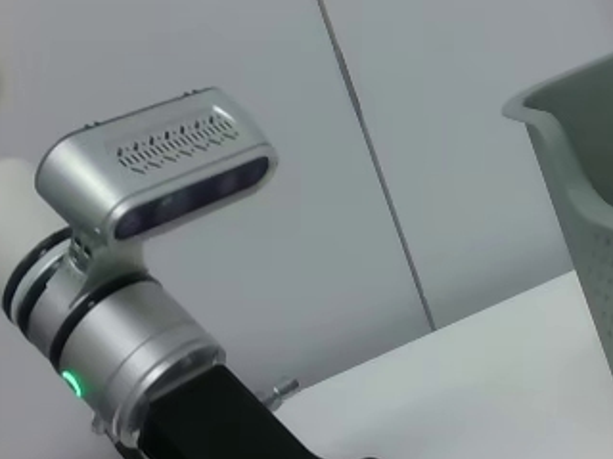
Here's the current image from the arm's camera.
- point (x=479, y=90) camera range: 34.2 inches.
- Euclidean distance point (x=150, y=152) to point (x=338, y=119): 14.8 inches.
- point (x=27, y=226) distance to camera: 21.1 inches.
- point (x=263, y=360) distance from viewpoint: 33.9 inches.
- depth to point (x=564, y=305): 32.2 inches.
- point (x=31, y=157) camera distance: 31.3 inches.
